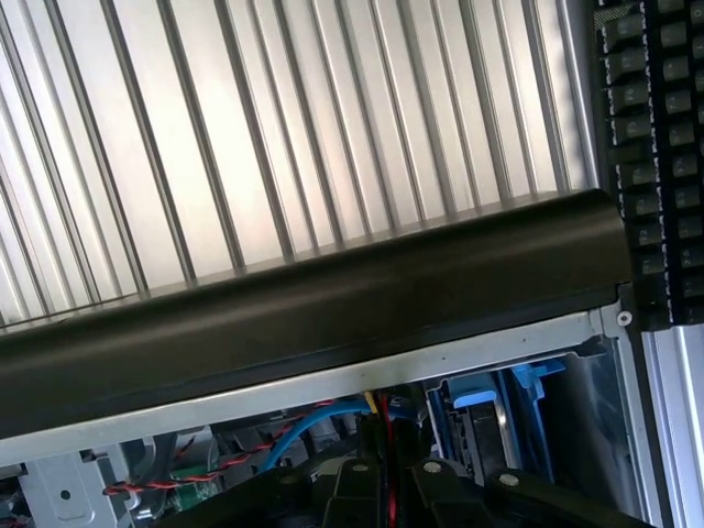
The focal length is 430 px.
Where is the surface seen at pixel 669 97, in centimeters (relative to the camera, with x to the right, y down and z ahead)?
(19.2, -10.4, 25.9)

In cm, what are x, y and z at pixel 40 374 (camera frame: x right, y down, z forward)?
(-11.7, 4.0, 16.2)

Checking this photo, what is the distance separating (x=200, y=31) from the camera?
304 millimetres

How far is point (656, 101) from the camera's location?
26.4 cm

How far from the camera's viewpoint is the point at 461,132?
11.95 inches

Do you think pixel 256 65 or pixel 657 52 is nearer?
pixel 657 52

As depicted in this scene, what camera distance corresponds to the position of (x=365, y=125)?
30.7 centimetres

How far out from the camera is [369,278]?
5.88 inches

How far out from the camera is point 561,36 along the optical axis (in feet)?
0.950

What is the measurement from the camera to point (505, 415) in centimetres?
17.7

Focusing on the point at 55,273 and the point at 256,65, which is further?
the point at 55,273

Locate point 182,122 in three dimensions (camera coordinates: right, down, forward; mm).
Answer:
(-124, -107, 315)

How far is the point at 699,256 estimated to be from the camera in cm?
27.1

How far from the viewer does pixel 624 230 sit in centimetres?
14.0

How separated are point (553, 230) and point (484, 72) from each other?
0.651 ft

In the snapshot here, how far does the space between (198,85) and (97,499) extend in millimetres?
275

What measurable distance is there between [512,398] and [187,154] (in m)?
0.270

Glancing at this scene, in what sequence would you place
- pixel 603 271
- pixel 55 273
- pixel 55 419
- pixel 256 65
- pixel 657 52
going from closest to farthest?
pixel 603 271
pixel 55 419
pixel 657 52
pixel 256 65
pixel 55 273

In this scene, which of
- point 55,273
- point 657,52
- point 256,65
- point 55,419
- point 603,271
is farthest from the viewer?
point 55,273

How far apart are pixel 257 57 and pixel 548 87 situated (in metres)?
0.203

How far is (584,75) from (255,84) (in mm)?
227

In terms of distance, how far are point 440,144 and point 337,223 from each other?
93 mm

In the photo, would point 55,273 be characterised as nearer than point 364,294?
No
